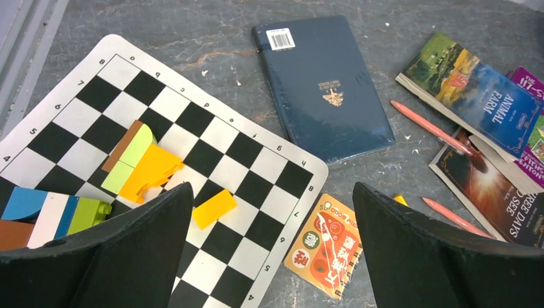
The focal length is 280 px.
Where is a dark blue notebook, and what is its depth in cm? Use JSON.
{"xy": [331, 113], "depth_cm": 38.0}
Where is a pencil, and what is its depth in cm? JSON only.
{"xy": [437, 206], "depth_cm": 40.2}
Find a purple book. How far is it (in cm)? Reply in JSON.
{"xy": [529, 163], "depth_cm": 42.3}
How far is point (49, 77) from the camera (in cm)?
32.7
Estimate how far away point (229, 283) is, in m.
0.317
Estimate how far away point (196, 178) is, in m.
0.337
